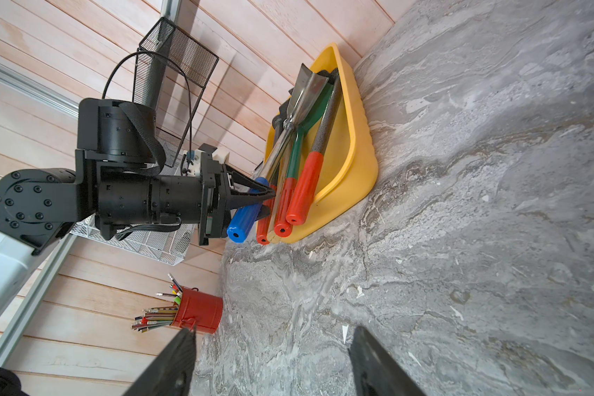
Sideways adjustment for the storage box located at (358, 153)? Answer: Approximately 4.1 inches to the right.
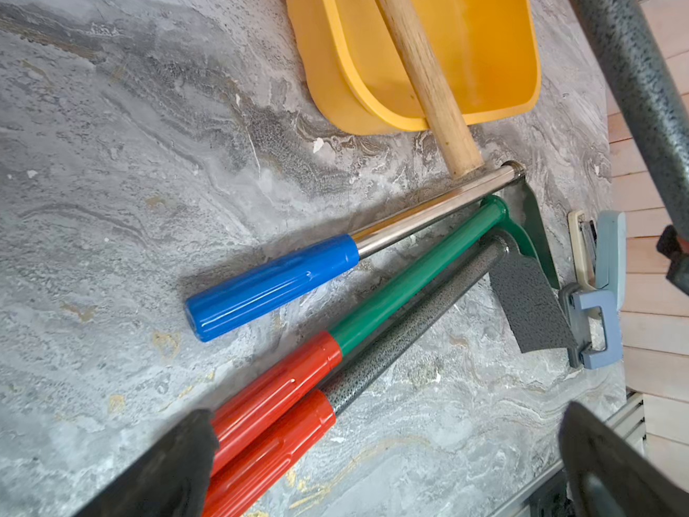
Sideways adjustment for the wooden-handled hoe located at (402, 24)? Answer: Approximately 0.4 inches to the right.
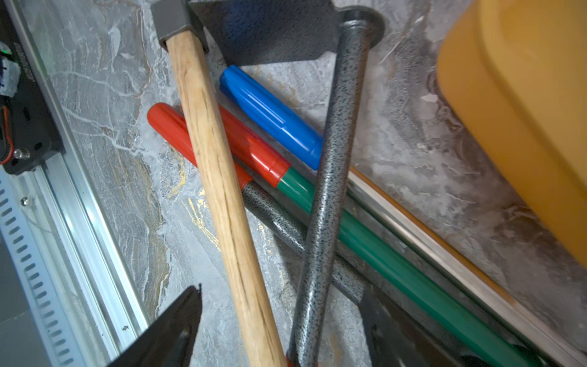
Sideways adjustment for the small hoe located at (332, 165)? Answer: Approximately 1.3 inches to the right.
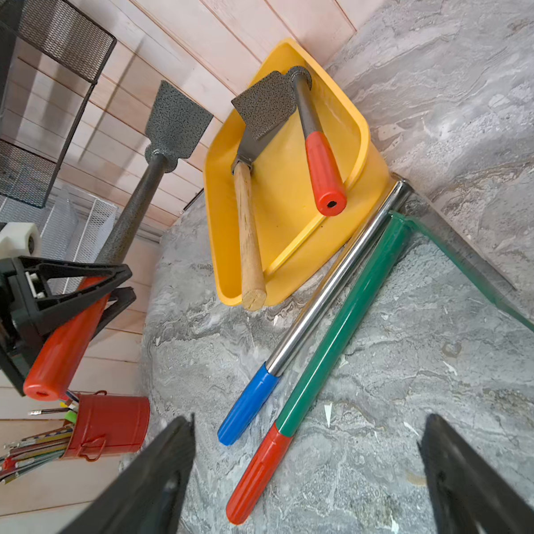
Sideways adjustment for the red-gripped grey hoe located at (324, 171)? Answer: Approximately 0.4 inches to the right.
